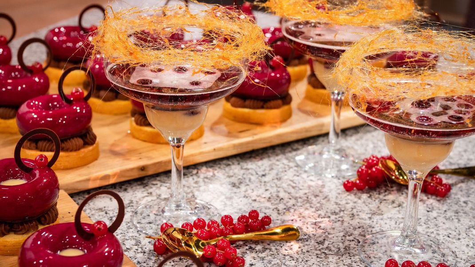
Prompt: How far away does the margarita glass at (175, 120) sit from the point where this was shot, in cm?
Response: It's 71.7 centimeters away.

Prompt: Need the closer of the layered cocktail drink at (176, 81) and the red glazed tartlet at (62, 123) to the camera.
Response: The layered cocktail drink sits closer.

Prompt: What's the distance to the golden spoon at (197, 244) from the camera position, in cm?
Response: 68.9 centimeters, roughly.

Prompt: Which lies at a shorter distance from the camera: the cocktail glass base at (176, 217) or the point at (149, 134)?
Response: The nearer one is the cocktail glass base at (176, 217).

Prompt: Report the depth value at the point at (326, 41). (in cm)
Response: It's roughly 79.8 centimeters from the lens.

Prompt: the depth at the point at (386, 12), in cm?
Response: I'd estimate 81.1 centimeters.

Prompt: Estimate the real-world distance between the golden spoon at (197, 244) and the point at (326, 41). (in cm)
Response: Close to 22.9 centimeters.

Prompt: How far back from the lens is the point at (354, 151), in cm?
Response: It's about 90.9 centimeters away.

